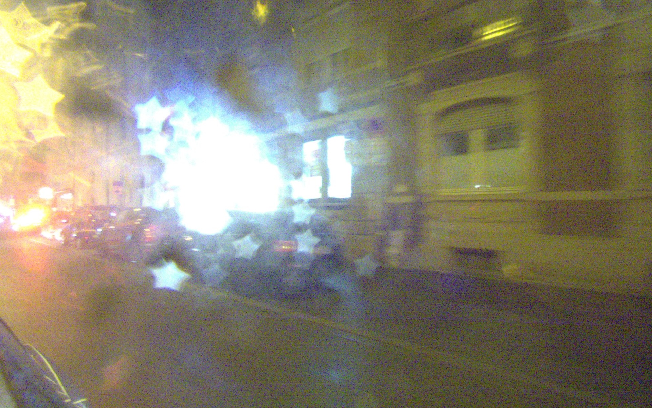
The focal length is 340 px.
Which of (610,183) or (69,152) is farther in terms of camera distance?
(69,152)

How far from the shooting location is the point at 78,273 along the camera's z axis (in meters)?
8.28

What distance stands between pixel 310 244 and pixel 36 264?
9.15 meters

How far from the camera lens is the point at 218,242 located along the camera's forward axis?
20.4 ft

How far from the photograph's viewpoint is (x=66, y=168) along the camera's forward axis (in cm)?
3026

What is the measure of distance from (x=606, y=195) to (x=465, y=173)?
2.49 m

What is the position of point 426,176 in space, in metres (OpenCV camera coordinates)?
(2.43, -0.58, 7.80)

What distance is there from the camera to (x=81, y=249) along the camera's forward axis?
42.7 feet

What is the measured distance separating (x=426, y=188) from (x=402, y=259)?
1688 mm

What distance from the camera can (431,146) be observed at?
775cm

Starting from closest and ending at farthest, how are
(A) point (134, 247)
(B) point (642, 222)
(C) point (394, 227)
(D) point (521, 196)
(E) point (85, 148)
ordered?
(B) point (642, 222) < (D) point (521, 196) < (C) point (394, 227) < (A) point (134, 247) < (E) point (85, 148)

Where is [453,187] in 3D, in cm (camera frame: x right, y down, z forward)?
(303, -35, 772)

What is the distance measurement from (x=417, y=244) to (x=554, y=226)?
267 centimetres

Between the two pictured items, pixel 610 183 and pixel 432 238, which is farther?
pixel 432 238

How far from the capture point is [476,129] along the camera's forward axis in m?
7.35

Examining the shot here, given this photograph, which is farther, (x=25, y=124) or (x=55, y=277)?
(x=25, y=124)

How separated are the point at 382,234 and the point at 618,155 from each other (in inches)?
185

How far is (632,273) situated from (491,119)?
11.7ft

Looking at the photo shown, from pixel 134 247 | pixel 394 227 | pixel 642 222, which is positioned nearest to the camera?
pixel 642 222

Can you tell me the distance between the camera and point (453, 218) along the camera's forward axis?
7385 mm

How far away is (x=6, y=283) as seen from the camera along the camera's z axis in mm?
7147

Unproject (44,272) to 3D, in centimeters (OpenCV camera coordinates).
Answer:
(-693, 169, 851)

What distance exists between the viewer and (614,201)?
565 centimetres
